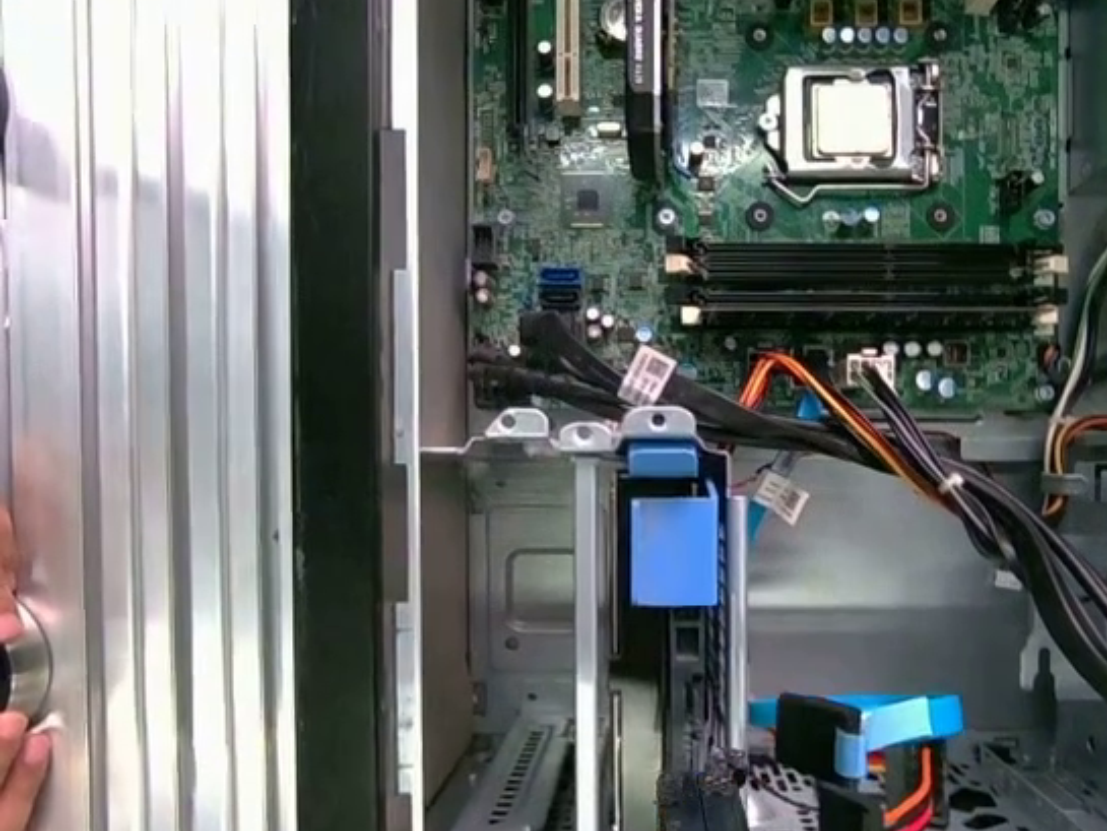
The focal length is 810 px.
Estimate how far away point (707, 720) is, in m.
0.201
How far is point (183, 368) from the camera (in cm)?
35.2
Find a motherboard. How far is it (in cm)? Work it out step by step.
Location: (724, 175)
Endpoints: (472, 204), (1059, 204)
Apparent size = 1059 - 472 = 587 px
Physical size ≈ 24.3 cm
Depth = focal length · physical size / apparent size = 810 · 24.3 / 587 = 33.5 cm
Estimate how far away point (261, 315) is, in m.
0.352
